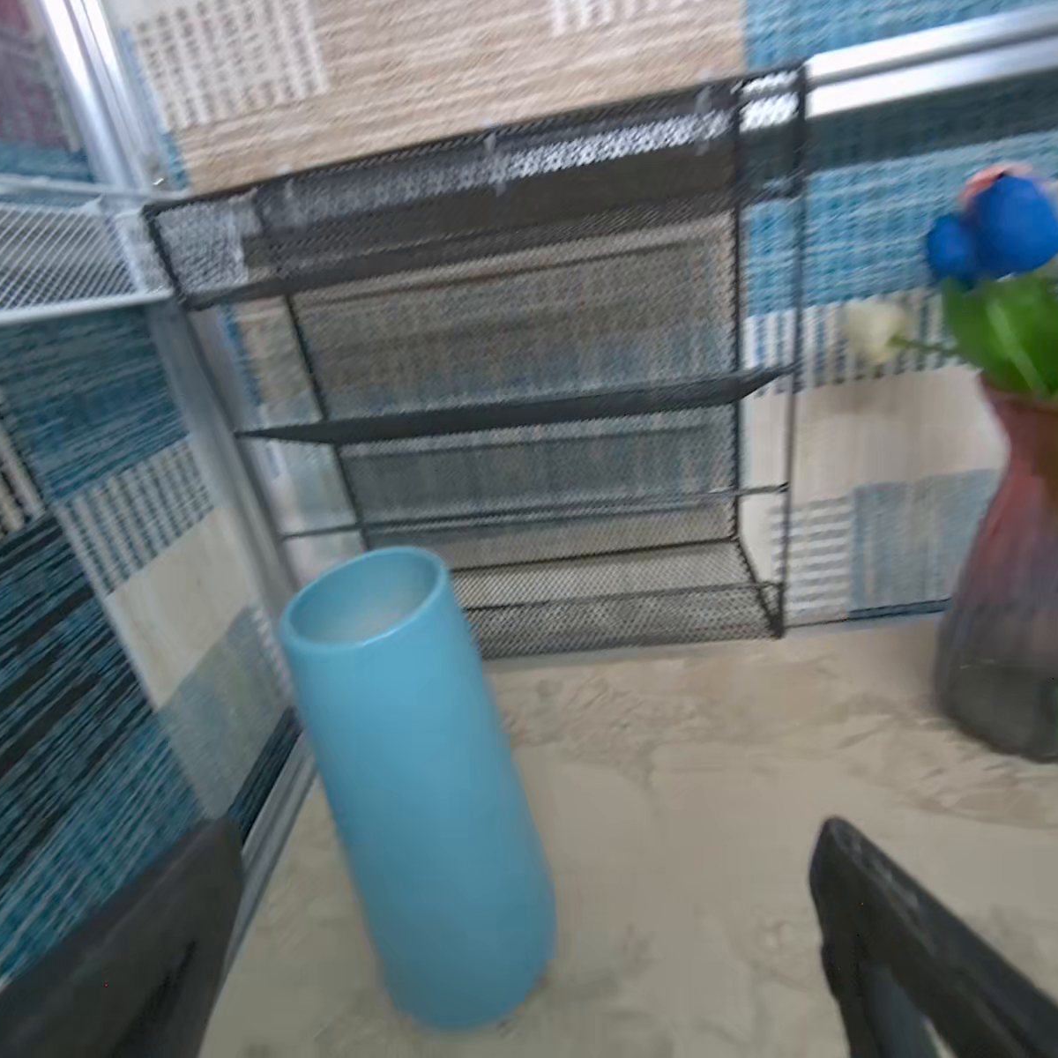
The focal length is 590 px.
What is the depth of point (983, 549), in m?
0.371
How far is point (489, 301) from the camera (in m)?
0.458
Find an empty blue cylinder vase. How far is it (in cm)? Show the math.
Position in the image: (421, 787)
Opposite edges: (333, 818), (513, 761)
Span in the image = √((513 - 333)² + (818 - 761)²) = 189 px
Real span ≈ 8.1 cm
Depth = focal length × real span / span in the image = 590 × 8.1 / 189 = 25.3 cm
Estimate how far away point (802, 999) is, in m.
0.282
